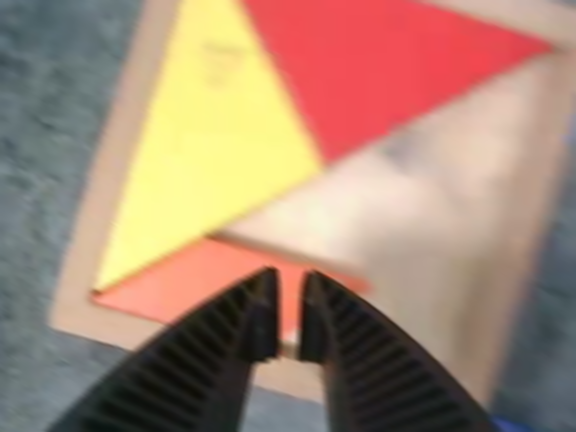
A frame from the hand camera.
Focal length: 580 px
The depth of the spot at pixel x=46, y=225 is 16.8 cm.
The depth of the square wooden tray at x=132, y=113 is 15.6 cm.
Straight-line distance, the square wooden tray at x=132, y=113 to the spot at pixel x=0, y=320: 7.1 cm.
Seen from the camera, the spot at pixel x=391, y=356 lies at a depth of 10.0 cm.
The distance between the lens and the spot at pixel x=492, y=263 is 16.2 cm.
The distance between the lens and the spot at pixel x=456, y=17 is 15.2 cm.
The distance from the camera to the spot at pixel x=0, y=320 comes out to 17.0 cm.
